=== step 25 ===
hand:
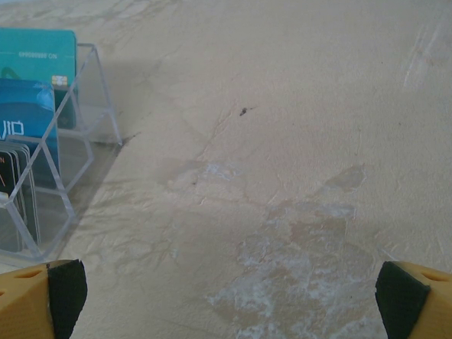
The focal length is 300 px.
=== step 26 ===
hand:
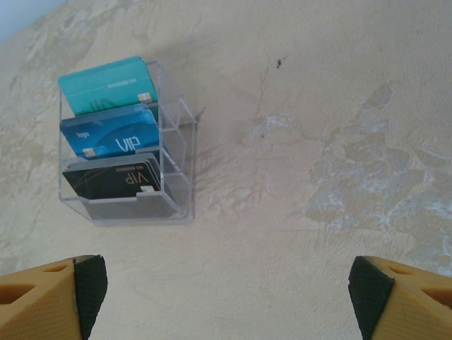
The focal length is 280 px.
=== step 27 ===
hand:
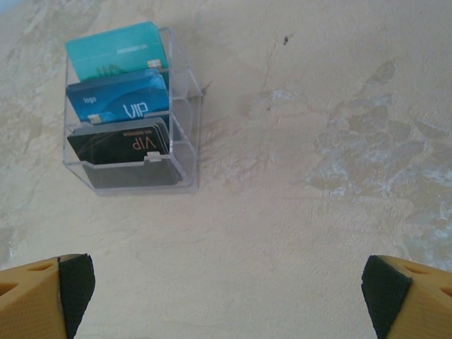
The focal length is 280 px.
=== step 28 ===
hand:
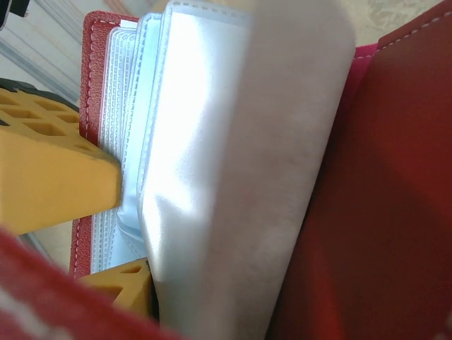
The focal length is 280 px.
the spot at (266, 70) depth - 62 mm
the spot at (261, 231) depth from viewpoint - 70 mm
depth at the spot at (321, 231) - 66 mm
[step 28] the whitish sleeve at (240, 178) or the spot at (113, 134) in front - the whitish sleeve at (240, 178)
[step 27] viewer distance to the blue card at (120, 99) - 223 mm
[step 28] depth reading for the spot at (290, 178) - 68 mm
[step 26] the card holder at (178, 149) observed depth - 247 mm
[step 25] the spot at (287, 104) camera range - 222 mm
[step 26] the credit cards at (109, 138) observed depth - 226 mm
